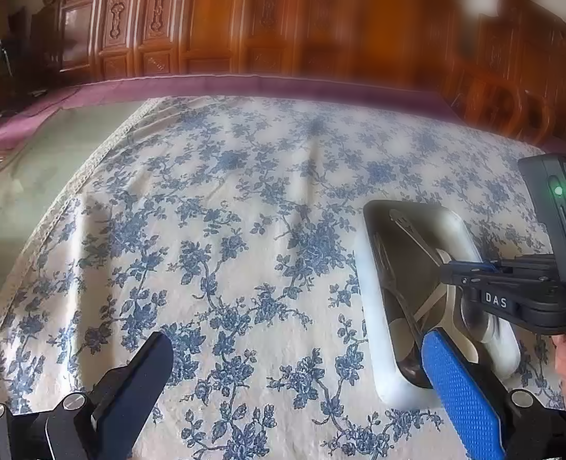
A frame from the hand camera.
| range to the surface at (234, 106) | 0.64 metres |
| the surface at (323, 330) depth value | 0.28 metres |
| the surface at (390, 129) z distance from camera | 0.61 metres |
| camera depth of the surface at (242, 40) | 1.15 metres |
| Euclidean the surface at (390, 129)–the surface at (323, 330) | 0.48 metres |
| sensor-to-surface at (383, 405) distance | 0.23 metres |
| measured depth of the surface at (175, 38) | 1.15 metres |
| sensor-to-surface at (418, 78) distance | 1.18 metres |
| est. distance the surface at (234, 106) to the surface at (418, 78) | 0.95 metres |
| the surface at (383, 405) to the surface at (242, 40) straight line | 1.34 metres |
